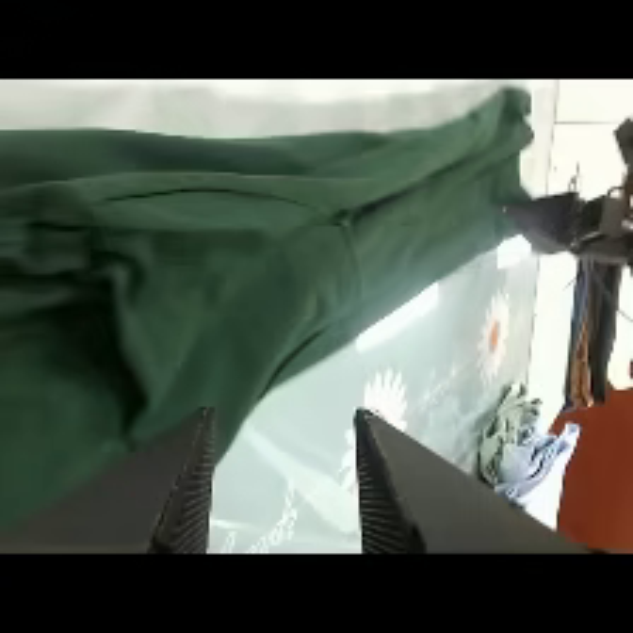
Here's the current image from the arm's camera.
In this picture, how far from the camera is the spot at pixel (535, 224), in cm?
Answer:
Around 70.0 centimetres.
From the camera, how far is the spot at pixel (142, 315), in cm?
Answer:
The spot at pixel (142, 315) sits about 30.3 centimetres away.
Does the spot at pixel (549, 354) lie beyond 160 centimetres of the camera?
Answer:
no
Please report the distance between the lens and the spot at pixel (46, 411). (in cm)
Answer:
Maybe 27.4 centimetres.
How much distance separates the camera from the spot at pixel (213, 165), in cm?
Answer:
Somewhere near 33.6 centimetres.
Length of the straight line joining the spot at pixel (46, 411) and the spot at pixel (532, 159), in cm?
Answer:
The distance is about 71.1 centimetres.
